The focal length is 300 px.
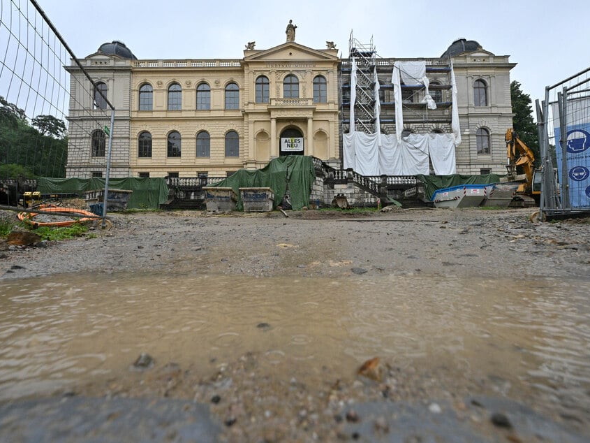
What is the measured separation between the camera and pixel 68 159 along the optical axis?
5.42 m

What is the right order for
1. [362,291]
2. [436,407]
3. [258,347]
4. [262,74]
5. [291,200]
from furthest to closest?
1. [262,74]
2. [291,200]
3. [362,291]
4. [258,347]
5. [436,407]

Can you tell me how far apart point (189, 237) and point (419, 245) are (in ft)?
10.6

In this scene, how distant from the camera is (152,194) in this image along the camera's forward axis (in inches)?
646

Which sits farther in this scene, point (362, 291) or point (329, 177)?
point (329, 177)

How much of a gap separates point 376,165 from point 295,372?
80.7 ft

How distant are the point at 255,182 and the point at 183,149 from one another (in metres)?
14.3

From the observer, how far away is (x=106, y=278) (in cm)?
223

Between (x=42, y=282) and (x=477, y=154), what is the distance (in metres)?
30.7

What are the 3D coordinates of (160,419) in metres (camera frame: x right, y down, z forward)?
(-0.33, 0.49, 0.71)

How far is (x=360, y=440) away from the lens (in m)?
0.67

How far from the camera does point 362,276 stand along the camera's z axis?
7.61 feet

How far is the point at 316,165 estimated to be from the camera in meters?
16.4

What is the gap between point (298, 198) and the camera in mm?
14559

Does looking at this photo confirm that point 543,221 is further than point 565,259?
Yes

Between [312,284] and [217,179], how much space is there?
1964 centimetres

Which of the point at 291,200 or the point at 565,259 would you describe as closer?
the point at 565,259

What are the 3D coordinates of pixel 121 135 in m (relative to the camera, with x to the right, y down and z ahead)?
(-15.17, -7.46, 25.17)

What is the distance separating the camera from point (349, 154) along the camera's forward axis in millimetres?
24135

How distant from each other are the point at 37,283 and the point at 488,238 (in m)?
4.84

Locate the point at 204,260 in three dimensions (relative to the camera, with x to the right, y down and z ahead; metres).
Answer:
(-0.92, 0.39, 2.96)

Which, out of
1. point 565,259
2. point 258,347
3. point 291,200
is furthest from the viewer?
point 291,200

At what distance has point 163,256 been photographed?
3.13 m
